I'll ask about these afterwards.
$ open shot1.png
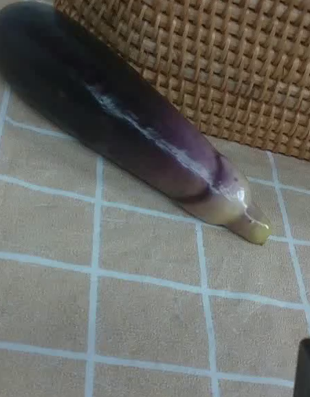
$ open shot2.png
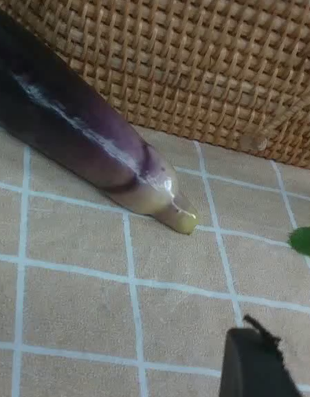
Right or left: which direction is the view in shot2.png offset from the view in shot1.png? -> right
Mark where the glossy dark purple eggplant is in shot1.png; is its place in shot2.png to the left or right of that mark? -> left
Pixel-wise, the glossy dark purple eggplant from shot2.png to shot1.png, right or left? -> right
